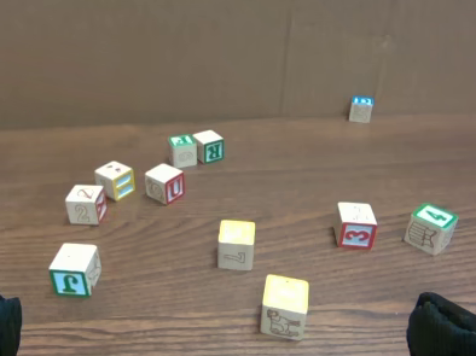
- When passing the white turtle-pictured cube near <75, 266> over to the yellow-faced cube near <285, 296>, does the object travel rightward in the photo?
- yes
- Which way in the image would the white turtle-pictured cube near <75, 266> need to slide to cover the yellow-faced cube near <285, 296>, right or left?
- right
